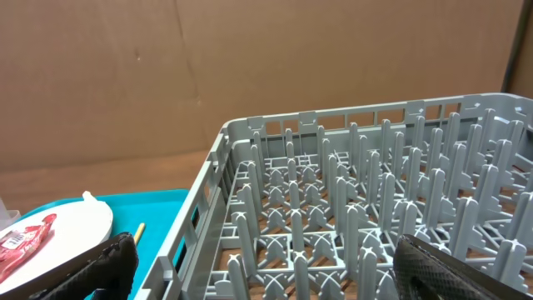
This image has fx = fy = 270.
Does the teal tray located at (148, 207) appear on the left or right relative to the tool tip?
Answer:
The lateral correction needed for the teal tray located at (148, 207) is to the left.
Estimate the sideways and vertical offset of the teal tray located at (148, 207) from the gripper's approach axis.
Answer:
The in-plane displacement from the gripper axis to the teal tray located at (148, 207) amounts to 19.4 centimetres left and 20.4 centimetres down.
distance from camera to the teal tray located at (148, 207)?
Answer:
The distance from the camera to the teal tray located at (148, 207) is 44.8 centimetres.
